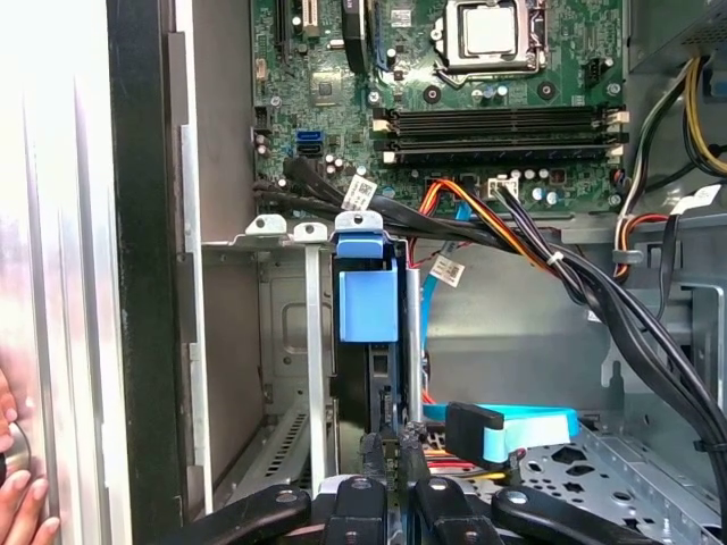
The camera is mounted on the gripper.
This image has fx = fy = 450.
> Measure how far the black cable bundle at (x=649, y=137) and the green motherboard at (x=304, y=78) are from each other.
about 22.9 centimeters
